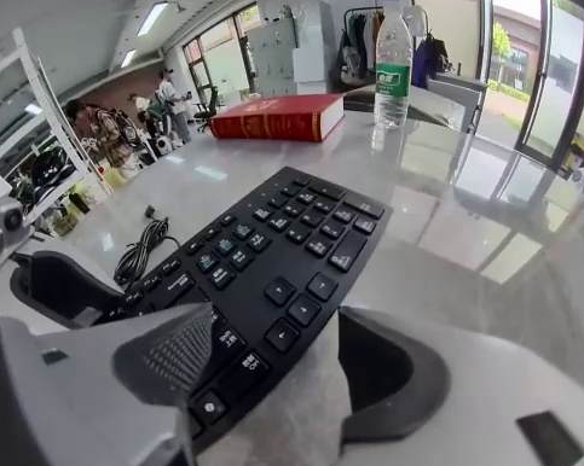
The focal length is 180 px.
Going by depth from the camera, is the red book at (276,117) the nearer one relative to the spot at (296,188)? Reply YES or NO.
NO
What's the spatial distance between the red book at (276,117) and the spot at (122,246)?
31.4 cm
In terms of distance to the camera, which is greater: the spot at (437,169) or the spot at (122,246)?
The spot at (437,169)
Give me the range from the camera to the spot at (295,48).
186.3 cm
What's farther from the viewpoint: the spot at (295,248) or the spot at (225,193)?
The spot at (225,193)
how far away is the spot at (162,278) from the camera in this shot
13.0 cm
